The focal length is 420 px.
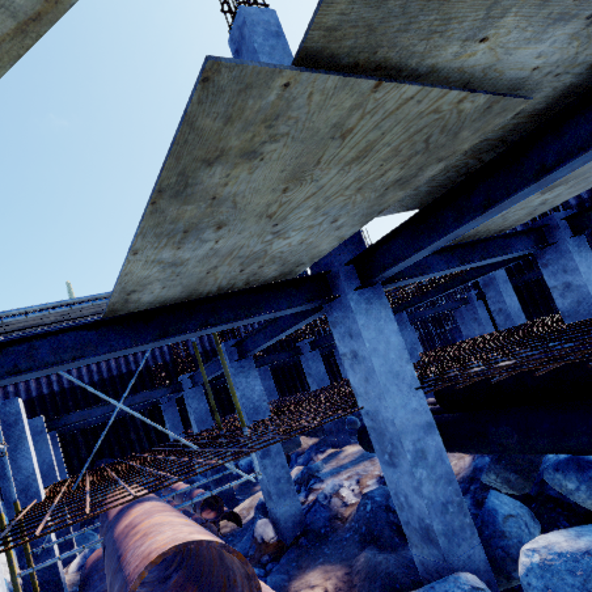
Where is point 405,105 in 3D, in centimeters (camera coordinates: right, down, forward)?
(59, -104, 249)

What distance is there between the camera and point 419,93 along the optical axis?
2.43 m

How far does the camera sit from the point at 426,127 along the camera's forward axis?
2840mm

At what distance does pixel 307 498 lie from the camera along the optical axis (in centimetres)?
1112

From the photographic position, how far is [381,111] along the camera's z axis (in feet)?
8.07

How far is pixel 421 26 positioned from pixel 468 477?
8.70 metres

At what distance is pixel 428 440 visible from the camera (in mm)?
5395

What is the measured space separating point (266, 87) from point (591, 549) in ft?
16.3

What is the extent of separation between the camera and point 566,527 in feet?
19.0

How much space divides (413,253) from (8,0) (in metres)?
4.10

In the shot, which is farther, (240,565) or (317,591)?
(317,591)

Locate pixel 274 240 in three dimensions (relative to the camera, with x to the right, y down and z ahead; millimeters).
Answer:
(-214, -486, 3821)

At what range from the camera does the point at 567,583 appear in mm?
4032

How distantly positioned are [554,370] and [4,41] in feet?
21.9

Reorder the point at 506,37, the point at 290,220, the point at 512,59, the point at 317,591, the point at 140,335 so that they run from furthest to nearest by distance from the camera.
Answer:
the point at 317,591 > the point at 140,335 > the point at 290,220 > the point at 512,59 > the point at 506,37

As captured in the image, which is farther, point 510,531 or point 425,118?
point 510,531

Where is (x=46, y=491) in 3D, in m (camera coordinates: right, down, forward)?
(-5.92, 4.64, 9.05)

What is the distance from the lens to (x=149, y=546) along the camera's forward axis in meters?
3.69

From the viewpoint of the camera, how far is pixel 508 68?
2671 millimetres

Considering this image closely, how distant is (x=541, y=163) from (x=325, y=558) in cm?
766

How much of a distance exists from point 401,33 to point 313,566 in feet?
28.6

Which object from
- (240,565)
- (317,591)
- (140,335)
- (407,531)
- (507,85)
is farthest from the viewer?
(317,591)

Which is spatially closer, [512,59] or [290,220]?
[512,59]
